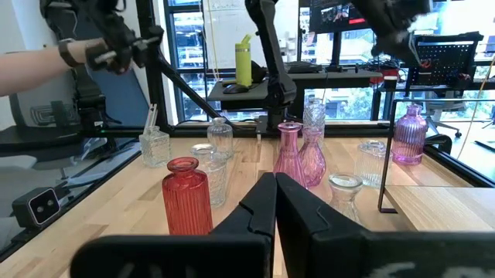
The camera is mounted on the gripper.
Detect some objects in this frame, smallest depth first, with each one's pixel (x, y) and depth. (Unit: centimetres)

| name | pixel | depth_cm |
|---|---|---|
| clear glass jar | [345, 188] | 26.5 |
| red glass vase | [186, 194] | 27.3 |
| wooden board | [425, 208] | 33.1 |
| black camera device | [33, 209] | 36.5 |
| clear glass vase | [210, 161] | 40.7 |
| wooden board | [131, 201] | 44.8 |
| clear glass vase | [314, 110] | 46.4 |
| purple glass vase | [312, 160] | 46.8 |
| clear glass jar | [370, 160] | 47.4 |
| purple glass vase | [409, 138] | 55.0 |
| clear glass jar | [155, 143] | 59.0 |
| black computer mouse | [233, 88] | 117.6 |
| green tumbler | [244, 76] | 121.2 |
| black office chair | [448, 66] | 219.4 |

